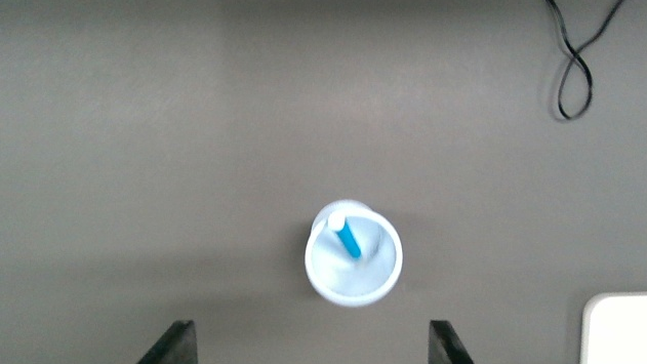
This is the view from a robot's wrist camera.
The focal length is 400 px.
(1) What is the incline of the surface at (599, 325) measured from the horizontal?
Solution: 1°
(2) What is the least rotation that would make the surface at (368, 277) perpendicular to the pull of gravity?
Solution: 87°
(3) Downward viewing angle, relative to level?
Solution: 86°
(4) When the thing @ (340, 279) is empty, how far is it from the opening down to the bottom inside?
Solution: 8.8 cm
